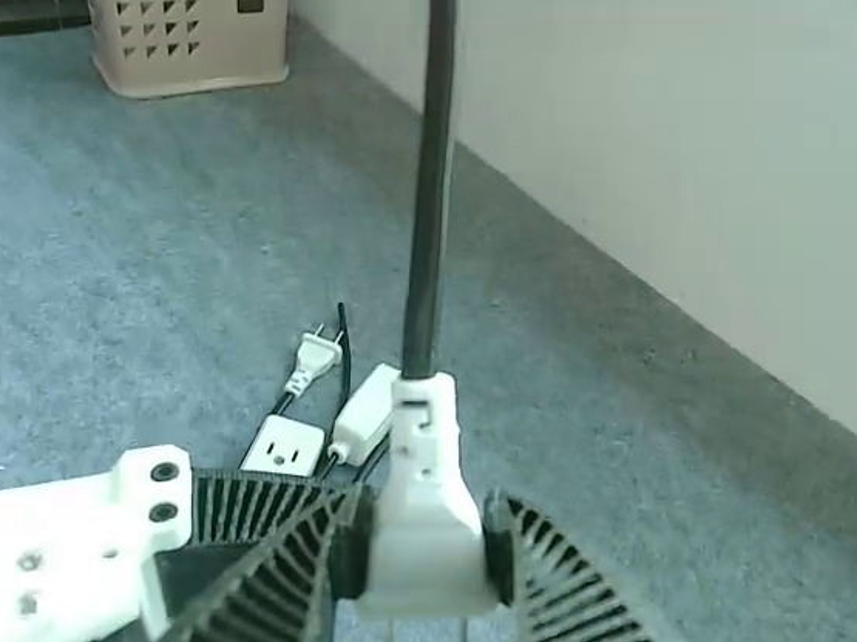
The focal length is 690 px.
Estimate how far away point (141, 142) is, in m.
0.49
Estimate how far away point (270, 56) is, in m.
0.57
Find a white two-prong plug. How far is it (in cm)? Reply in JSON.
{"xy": [422, 511], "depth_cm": 11.9}
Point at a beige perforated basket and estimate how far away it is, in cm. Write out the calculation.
Pixel: (189, 37)
Edges: (94, 49), (286, 49)
Span in pixels = 286 - 94 = 192 px
True span: about 14.3 cm
Distance from the camera = focal length * true span / span in pixels = 690 * 14.3 / 192 = 51.4 cm
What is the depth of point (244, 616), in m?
0.09
